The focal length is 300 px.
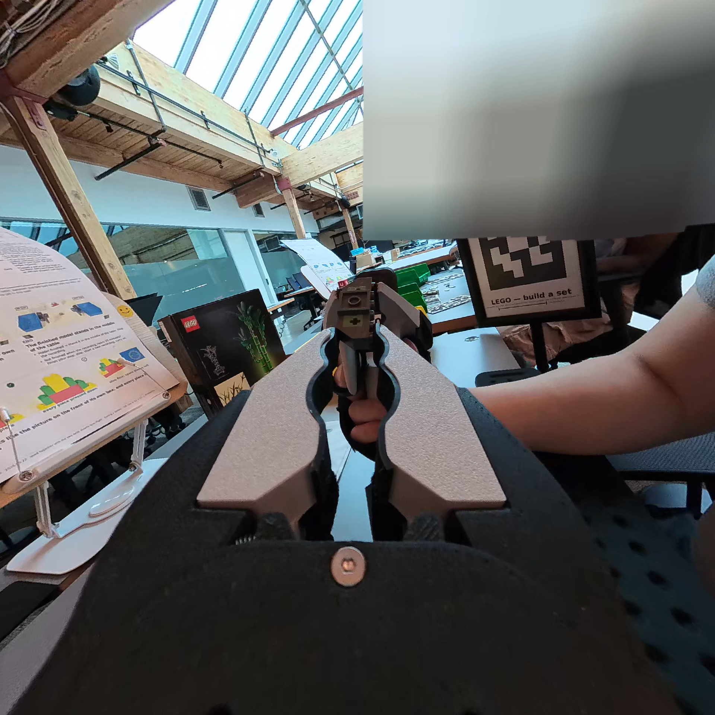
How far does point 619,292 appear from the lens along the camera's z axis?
1.044 m

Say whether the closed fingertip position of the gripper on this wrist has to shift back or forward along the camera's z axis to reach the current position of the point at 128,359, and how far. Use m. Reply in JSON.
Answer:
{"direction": "forward", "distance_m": 0.351}

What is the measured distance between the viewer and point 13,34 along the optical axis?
205.0 centimetres

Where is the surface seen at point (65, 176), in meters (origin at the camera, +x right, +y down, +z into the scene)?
(-2.473, -1.536, 2.543)

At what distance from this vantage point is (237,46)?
4.558 meters

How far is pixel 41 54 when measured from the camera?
6.984ft

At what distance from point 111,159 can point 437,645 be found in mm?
6171

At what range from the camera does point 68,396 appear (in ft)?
1.364

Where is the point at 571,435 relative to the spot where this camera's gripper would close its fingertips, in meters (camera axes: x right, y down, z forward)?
(0.199, 0.087, 0.126)

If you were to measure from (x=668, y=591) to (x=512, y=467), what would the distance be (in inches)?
8.78

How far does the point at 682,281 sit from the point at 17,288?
189.2 cm

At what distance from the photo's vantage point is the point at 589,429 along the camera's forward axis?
276 mm

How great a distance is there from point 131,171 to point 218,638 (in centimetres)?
634.8

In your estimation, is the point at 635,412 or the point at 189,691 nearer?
the point at 189,691

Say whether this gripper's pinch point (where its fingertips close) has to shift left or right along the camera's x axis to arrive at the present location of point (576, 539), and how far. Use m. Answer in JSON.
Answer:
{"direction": "right", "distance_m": 0.042}

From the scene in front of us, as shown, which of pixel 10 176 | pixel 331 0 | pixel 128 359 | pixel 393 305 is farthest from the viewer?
pixel 331 0

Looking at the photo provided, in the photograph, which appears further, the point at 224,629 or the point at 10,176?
the point at 10,176

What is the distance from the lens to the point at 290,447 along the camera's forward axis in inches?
2.98

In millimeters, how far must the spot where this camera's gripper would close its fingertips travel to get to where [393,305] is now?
38

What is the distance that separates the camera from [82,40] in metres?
2.063

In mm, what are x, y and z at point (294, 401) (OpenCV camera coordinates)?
(-19, 13, 90)

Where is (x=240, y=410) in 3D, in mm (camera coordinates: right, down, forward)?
(-34, 16, 87)

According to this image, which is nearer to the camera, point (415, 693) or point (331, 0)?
point (415, 693)

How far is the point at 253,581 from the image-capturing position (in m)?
0.048

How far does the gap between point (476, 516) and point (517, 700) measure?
0.086 feet

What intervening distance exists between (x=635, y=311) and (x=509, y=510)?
1.613 meters

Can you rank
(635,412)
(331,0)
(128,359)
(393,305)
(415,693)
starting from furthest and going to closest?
(331,0), (128,359), (635,412), (393,305), (415,693)
